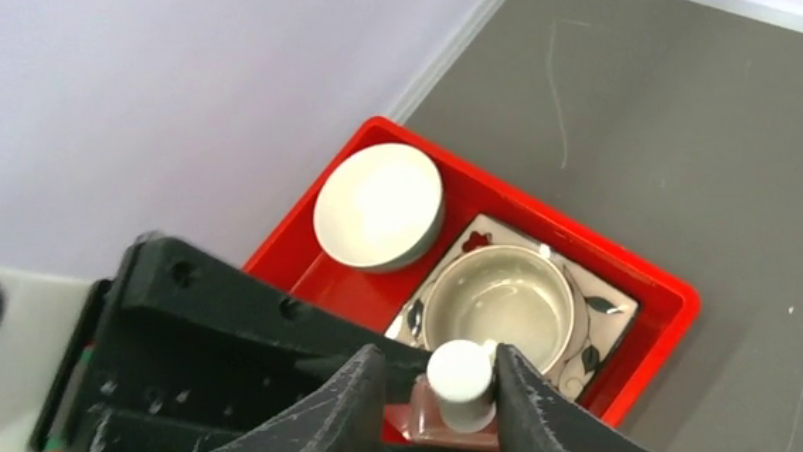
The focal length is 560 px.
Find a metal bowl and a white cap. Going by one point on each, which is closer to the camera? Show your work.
Metal bowl: at (502, 292), depth ≈ 57.6 cm
White cap: at (458, 373), depth ≈ 13.4 cm
Compare the depths: 13.4 < 57.6
Closer: white cap
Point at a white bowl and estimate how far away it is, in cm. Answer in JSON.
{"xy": [378, 207], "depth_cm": 63.0}
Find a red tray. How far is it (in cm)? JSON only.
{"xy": [291, 261], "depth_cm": 67.7}
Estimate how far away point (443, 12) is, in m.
0.810
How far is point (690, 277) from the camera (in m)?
0.562
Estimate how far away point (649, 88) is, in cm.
66.2
